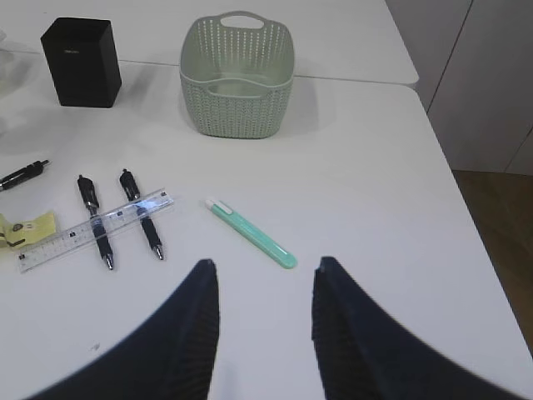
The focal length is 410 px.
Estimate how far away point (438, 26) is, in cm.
127.2
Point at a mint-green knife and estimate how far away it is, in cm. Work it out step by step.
Position in the image: (251, 232)
Edge pixels: (208, 200), (294, 266)
Span in pixels = √((294 - 208)² + (266 - 200)²) = 108 px
Physical span ≈ 12.6 cm
Depth = focal length · physical span / span in pixels = 410 · 12.6 / 108 = 47.8 cm
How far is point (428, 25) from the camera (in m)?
1.27
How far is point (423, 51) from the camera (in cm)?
133.3
